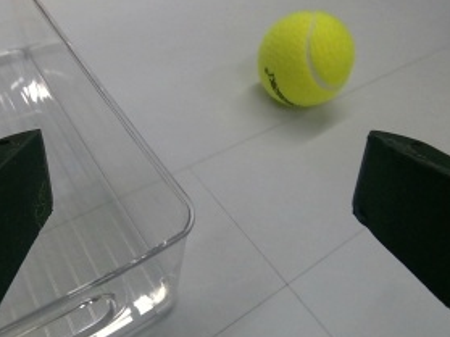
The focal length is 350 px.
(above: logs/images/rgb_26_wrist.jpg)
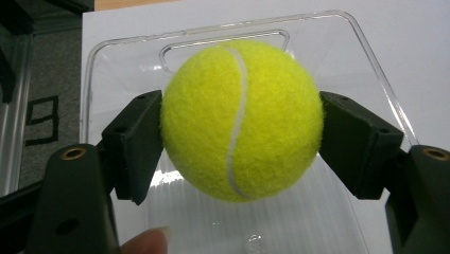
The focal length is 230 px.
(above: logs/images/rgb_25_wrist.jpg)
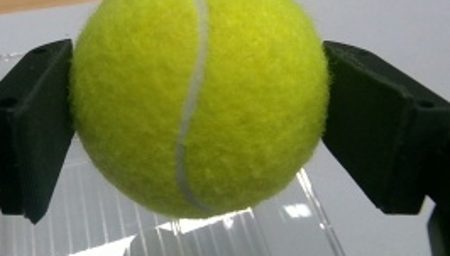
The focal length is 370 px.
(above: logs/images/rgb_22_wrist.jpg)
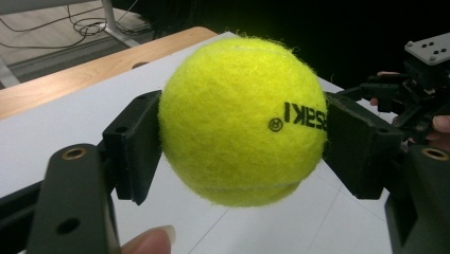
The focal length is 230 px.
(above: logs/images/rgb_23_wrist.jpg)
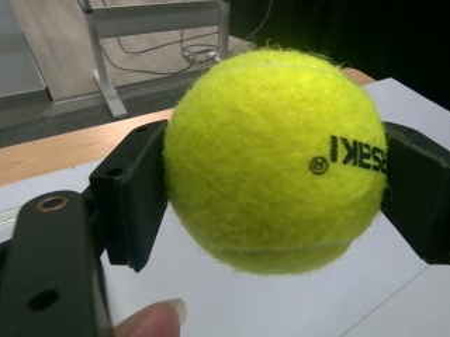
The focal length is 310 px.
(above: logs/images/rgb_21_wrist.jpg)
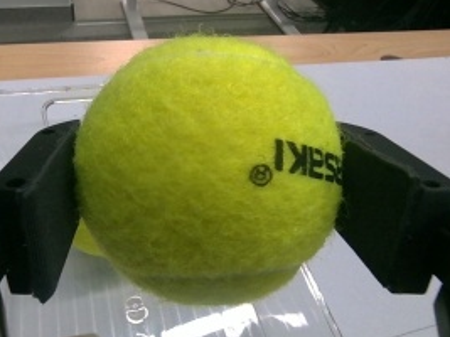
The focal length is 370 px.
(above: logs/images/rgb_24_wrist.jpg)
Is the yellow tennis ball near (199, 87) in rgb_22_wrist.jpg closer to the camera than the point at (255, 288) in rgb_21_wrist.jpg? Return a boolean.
true

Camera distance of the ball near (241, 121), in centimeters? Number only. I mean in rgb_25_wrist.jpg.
7.5

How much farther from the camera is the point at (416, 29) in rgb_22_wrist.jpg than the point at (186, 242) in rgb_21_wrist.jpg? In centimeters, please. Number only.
5.4

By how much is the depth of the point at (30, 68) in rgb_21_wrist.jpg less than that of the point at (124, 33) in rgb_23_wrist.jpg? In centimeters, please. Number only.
32.9

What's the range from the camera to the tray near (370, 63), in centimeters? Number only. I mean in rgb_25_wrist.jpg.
12.9

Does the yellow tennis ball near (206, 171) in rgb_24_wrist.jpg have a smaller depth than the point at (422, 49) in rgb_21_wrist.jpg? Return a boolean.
true

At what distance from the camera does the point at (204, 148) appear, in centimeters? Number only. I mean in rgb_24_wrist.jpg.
7.7

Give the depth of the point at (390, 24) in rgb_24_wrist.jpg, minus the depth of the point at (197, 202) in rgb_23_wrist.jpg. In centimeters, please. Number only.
146.2

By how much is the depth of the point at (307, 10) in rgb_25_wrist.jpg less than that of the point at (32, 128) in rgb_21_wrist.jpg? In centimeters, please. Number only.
128.9

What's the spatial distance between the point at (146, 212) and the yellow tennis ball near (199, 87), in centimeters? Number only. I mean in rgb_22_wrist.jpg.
16.8

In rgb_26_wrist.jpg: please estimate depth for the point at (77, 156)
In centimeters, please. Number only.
21.5

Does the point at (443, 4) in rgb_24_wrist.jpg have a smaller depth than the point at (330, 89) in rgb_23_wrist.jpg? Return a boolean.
false

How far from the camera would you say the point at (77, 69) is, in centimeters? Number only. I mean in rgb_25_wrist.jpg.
100.4

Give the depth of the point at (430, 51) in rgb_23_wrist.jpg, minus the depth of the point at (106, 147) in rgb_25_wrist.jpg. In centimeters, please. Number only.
20.7

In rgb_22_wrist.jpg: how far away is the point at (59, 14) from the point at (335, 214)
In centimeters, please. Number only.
26.3

